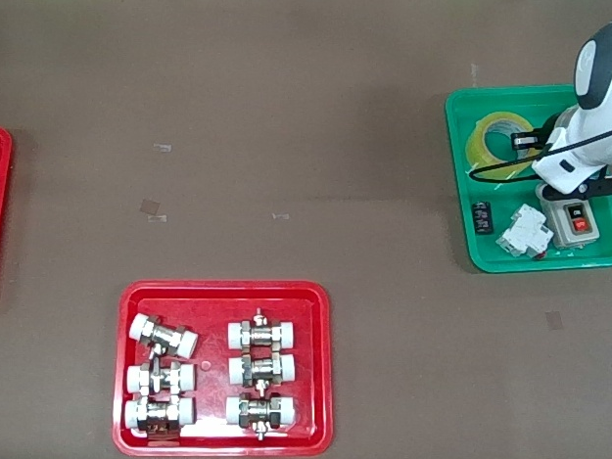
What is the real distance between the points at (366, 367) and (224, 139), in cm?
46.0
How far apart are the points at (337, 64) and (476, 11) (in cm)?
29.7
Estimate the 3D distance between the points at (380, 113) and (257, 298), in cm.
40.9
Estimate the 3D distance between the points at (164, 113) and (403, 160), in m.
0.440
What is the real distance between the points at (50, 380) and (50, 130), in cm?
43.8
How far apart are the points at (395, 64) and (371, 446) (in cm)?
67.5
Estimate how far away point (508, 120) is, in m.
1.111
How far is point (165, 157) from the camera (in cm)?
114.0
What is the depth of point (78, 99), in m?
1.182
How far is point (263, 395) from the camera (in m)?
0.975
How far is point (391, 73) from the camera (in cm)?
119.3
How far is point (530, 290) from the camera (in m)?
1.062
